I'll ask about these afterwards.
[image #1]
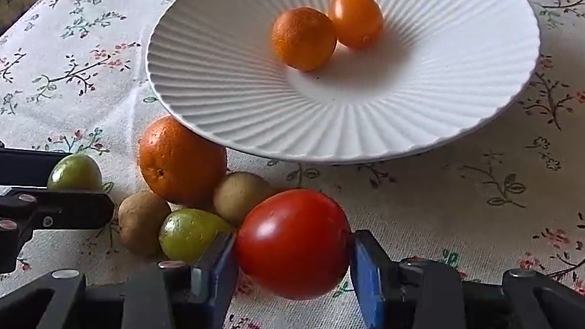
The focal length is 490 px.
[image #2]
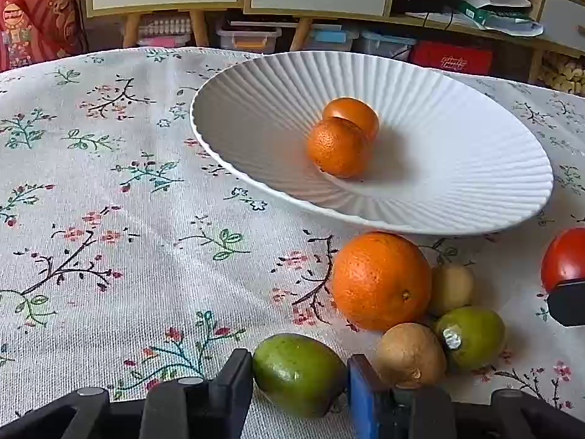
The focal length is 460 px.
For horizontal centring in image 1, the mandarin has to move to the right.
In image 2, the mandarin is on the right.
